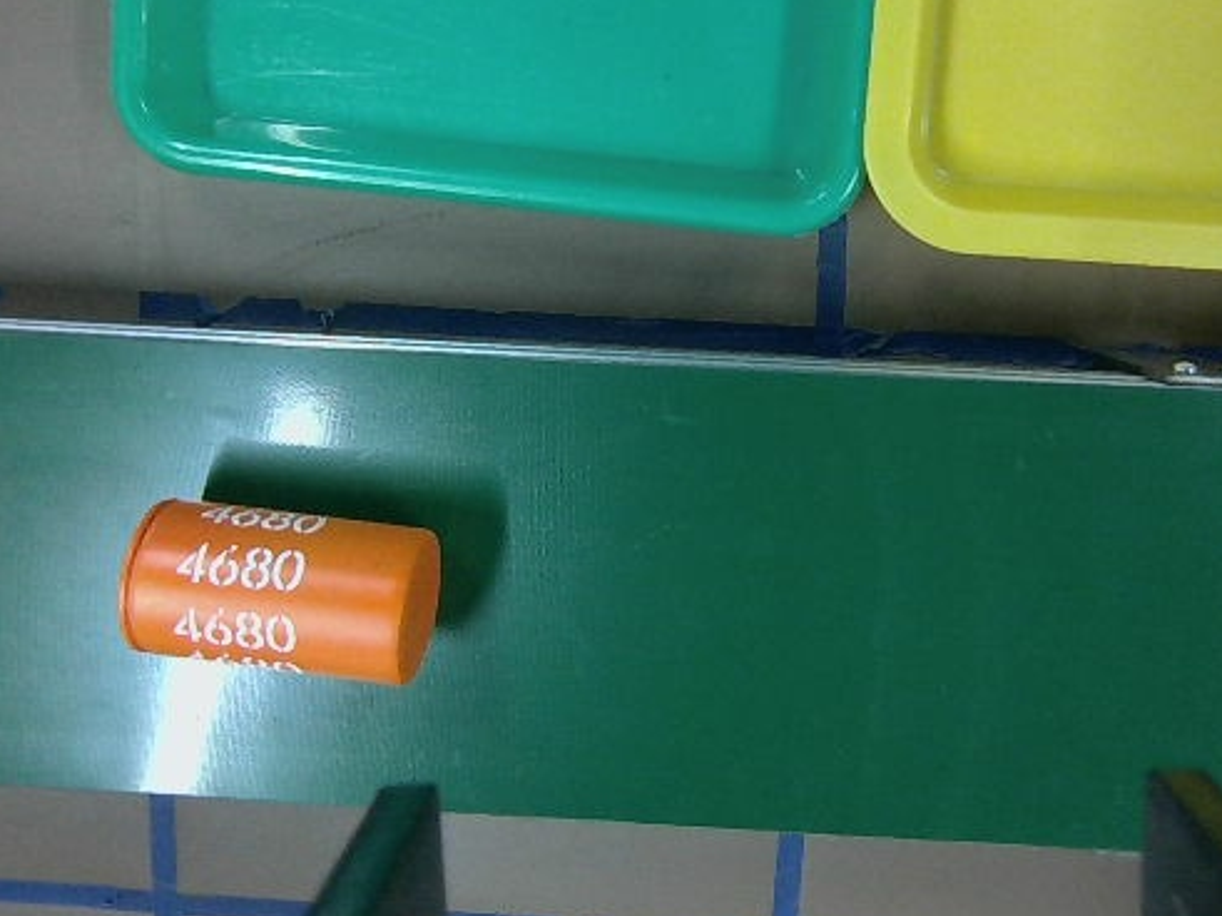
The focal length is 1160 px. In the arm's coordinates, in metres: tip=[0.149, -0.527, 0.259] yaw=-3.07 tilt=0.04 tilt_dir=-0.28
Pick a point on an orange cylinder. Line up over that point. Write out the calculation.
Orange cylinder: pixel (255, 586)
Spot straight below the gripper: (763, 517)
Gap right in the picture ≈ -0.142 m
Gap up in the picture ≈ -0.012 m
Picture right, in the arm's axes = (cos(yaw), sin(yaw)) = (cos(-3.07), sin(-3.07)) = (-0.997, -0.072)
Picture up, in the arm's axes = (-sin(yaw), cos(yaw)) = (0.072, -0.997)
Move = gap right · picture right + gap up · picture up = -0.142 · (-0.997, -0.072) + (-0.012) · (0.072, -0.997) = (0.141, 0.022) m
Target = tip + move = (0.149, -0.527) + (0.141, 0.022) = (0.290, -0.505) m
Length of the move = √(0.141² + 0.022²) = 0.143 m
Lined up before moving (within 0.02 m)? 0.143 ≥ 0.02, so no
